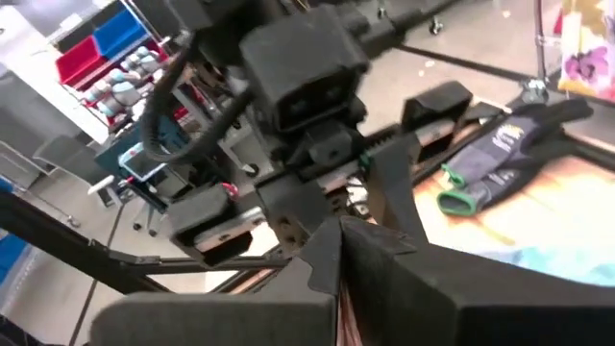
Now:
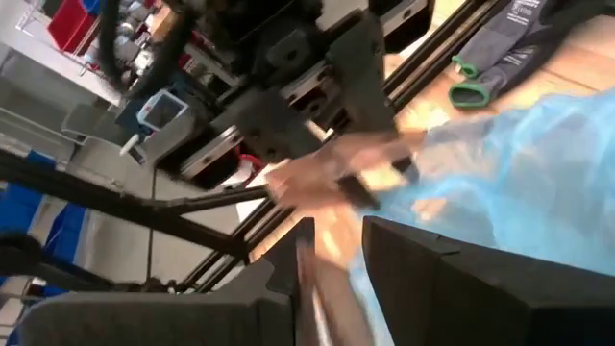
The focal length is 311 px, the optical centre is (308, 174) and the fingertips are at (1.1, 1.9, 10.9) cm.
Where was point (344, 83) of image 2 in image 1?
[370, 184]
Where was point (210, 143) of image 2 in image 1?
[230, 221]
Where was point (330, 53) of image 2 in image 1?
[365, 156]
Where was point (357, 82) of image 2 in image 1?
[391, 188]
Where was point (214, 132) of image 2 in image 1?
[236, 210]
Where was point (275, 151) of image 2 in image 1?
[295, 240]
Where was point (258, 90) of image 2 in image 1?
[295, 180]
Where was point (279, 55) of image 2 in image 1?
[322, 152]
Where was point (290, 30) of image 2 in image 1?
[337, 131]
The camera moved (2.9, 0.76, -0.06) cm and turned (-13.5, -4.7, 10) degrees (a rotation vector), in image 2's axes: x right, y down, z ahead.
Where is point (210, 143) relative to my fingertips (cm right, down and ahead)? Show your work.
In image 1: (230, 221)
Lens distortion: small
Without the rotation = (230, 221) rotated by (13.5, 4.7, -10) degrees = (260, 158)
Disparity in x = 260 − 210 = 50 px
Pixels from centre = 260 − 308 = -48 px
Depth = (focal length × move right − pixels from centre × move ahead) / disparity = (311 × 2.9 − (-48) × (-0.06)) / 50 = (901.9 − 2.88) / 50 = 899.02 / 50 = 18.0 cm
Right of the camera = (x − centre x) × depth / focal length = (210 − 308) × 18.0 / 311 = -5.7 cm
Down from the camera = (y − centre y) × depth / focal length = (143 − 174) × 18.0 / 311 = -1.8 cm
Offset = (right, down, depth) − fingertips = (-5.7, -1.8, 18.0) − (1.1, 1.9, 10.9) = (-6.8, -3.7, 7.1) cm
Between the fingers? no
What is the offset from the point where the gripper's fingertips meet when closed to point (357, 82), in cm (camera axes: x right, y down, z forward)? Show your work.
In image 1: (391, 188)
Lens distortion: small
Without the rotation = (391, 188) rotated by (13.5, 4.7, -10) degrees = (416, 96)
Disparity in x = 416 − 357 = 59 px
Pixels from centre = 416 − 308 = 108 px
Depth = (focal length × move right − pixels from centre × move ahead) / disparity = (311 × 2.9 − 108 × (-0.06)) / 59 = (901.9 − (-6.48)) / 59 = 908.38 / 59 = 15.4 cm
Right of the camera = (x − centre x) × depth / focal length = (357 − 308) × 15.4 / 311 = 2.4 cm
Down from the camera = (y − centre y) × depth / focal length = (82 − 174) × 15.4 / 311 = -4.6 cm
Offset = (right, down, depth) − fingertips = (2.4, -4.6, 15.4) − (1.1, 1.9, 10.9) = (1.3, -6.5, 4.5) cm
Between the fingers? no
